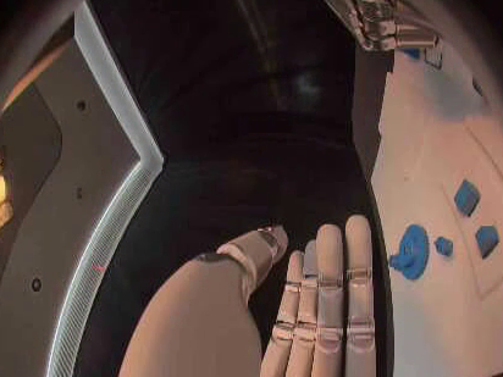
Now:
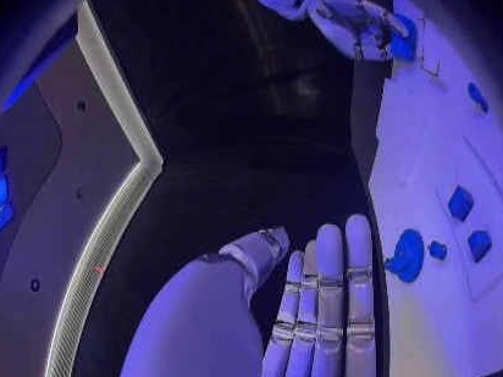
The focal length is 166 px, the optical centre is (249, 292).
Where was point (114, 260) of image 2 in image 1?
[114, 260]
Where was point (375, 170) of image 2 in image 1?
[377, 165]
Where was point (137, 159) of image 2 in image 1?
[137, 158]
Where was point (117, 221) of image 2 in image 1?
[118, 221]
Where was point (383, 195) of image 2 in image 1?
[386, 191]
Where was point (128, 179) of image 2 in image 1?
[128, 179]
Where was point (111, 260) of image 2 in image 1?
[112, 260]
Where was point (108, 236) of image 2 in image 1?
[108, 235]
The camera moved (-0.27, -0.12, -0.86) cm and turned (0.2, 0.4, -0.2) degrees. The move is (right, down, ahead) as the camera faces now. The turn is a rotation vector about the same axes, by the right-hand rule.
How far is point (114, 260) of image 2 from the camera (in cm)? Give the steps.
In image 1: (114, 260)
Lens distortion: too large to triangulate
Depth ≈ 120.3 cm
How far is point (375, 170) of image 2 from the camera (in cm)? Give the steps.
In image 1: (377, 165)
Lens distortion: too large to triangulate
Depth ≈ 26.7 cm
